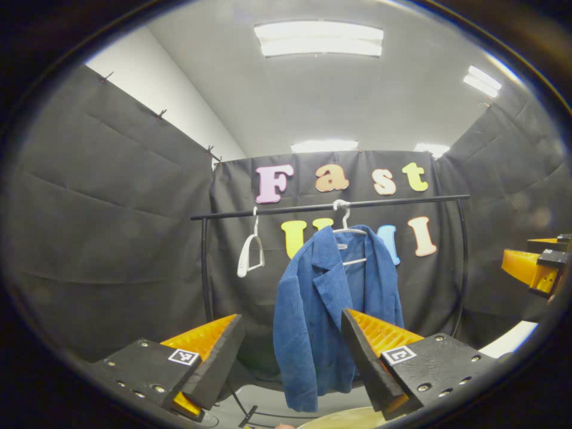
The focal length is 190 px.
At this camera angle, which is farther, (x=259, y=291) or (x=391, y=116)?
(x=391, y=116)

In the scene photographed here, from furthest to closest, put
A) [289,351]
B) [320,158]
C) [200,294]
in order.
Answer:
[320,158] → [200,294] → [289,351]

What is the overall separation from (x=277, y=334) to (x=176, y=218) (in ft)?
3.223

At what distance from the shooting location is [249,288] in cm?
112.0

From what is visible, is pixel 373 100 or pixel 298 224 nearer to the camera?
pixel 298 224

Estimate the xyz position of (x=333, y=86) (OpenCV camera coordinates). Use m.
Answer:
(0.556, -1.757, 1.753)

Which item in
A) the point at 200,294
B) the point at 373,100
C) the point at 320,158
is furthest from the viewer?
the point at 373,100

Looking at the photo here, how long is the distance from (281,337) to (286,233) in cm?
88.9

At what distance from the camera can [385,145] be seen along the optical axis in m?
2.705

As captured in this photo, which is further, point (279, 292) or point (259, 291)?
point (259, 291)

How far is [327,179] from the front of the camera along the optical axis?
1.331 meters

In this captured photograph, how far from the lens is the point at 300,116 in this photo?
2.360m

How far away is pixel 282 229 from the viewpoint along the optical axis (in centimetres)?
124.1

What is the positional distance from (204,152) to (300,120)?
1641 mm

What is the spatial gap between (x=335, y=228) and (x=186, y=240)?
0.952 metres

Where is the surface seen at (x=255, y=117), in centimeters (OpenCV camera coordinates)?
(-44.3, -156.6, 235.1)

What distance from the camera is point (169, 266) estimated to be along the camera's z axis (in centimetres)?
90.9

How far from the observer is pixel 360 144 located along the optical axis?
2818 mm

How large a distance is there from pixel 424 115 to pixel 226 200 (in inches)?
111.90

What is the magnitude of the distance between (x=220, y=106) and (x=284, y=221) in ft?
6.865

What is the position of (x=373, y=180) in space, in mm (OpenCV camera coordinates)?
(646, -284, 1278)

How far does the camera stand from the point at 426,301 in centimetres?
89.9

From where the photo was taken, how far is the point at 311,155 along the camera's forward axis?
1.426 m
